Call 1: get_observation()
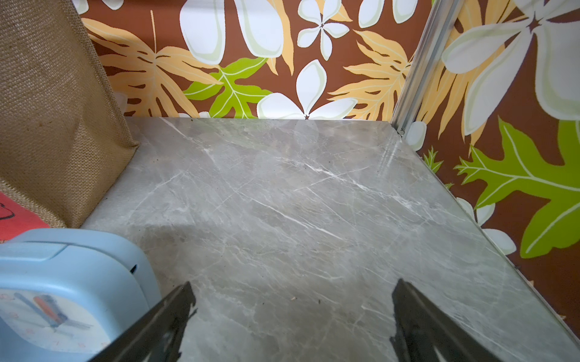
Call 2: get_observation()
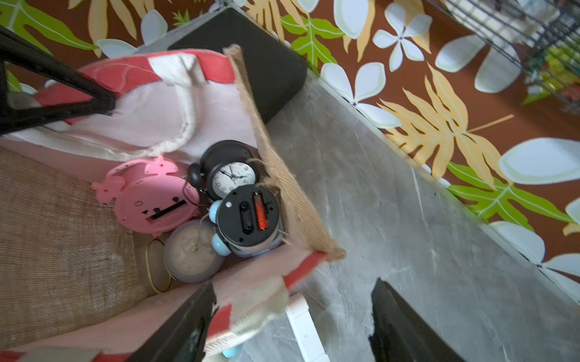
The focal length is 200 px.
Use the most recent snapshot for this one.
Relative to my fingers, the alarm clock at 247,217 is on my left.
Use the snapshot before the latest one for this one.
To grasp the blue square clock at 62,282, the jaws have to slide left.
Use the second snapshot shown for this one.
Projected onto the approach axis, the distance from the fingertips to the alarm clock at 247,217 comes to 17 centimetres.
